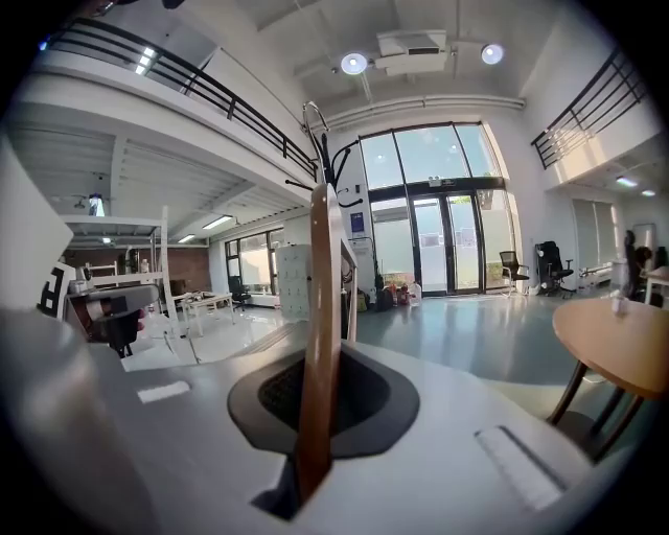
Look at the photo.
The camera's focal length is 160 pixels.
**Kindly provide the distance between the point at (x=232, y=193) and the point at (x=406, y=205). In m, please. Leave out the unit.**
3.67

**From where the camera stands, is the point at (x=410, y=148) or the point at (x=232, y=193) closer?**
point at (x=232, y=193)

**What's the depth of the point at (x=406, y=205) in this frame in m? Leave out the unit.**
3.40

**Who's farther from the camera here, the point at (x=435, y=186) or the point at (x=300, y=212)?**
point at (x=300, y=212)

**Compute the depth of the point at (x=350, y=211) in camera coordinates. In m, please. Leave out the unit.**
3.63

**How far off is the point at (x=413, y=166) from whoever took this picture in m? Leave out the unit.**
3.25

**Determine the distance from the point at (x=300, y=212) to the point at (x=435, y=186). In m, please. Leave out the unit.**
3.41

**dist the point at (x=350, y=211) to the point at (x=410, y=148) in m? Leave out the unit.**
2.27

